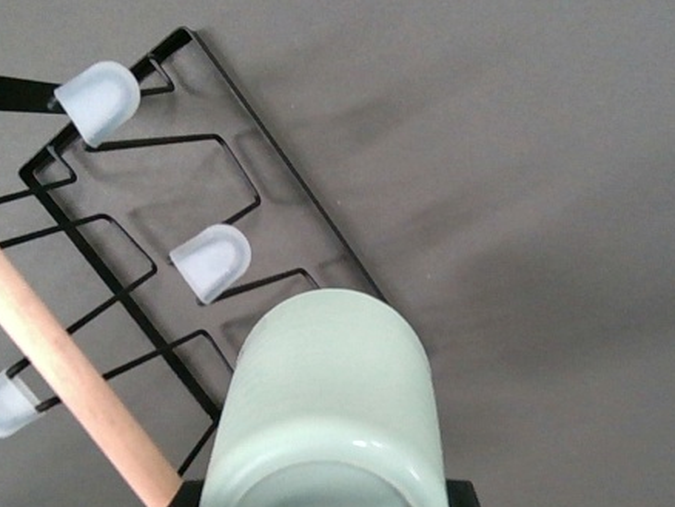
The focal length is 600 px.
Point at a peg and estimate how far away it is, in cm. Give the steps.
Position in the image: (211, 262)
Opposite edges: (186, 280), (244, 238)
Size in the image = √((244 − 186)² + (280 − 238)²) = 72 px
Actual size ≈ 2.5 cm
Distance from the camera = focal length × actual size / size in the image = 600 × 2.5 / 72 = 20.8 cm
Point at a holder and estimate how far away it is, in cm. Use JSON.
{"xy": [204, 144], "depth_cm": 33.8}
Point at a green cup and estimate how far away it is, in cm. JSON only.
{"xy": [327, 467], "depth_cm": 12.4}
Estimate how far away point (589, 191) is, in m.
0.331
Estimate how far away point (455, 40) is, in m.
0.315
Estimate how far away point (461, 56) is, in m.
0.317
